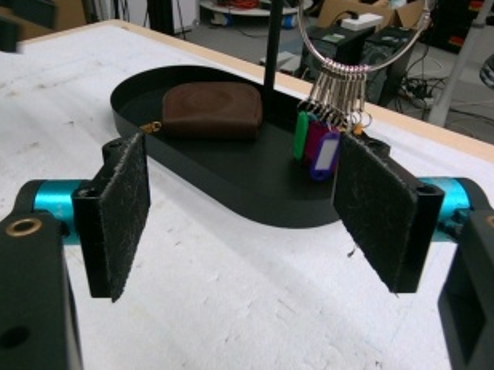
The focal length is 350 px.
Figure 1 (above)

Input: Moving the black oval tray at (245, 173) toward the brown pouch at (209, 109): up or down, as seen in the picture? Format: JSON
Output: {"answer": "up"}
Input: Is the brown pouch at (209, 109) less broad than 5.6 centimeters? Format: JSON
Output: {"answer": false}
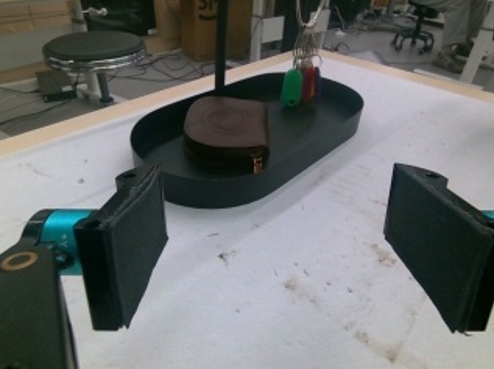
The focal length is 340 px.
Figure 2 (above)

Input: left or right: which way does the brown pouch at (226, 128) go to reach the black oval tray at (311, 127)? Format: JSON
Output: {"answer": "right"}
